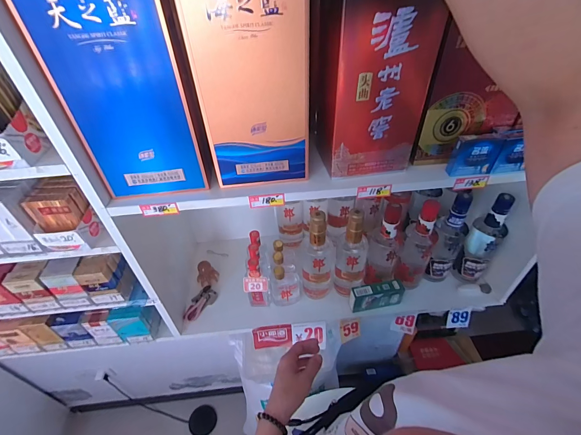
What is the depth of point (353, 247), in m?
0.66
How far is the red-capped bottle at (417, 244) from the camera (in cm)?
71.2
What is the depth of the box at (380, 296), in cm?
72.9
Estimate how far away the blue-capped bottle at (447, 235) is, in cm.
72.8
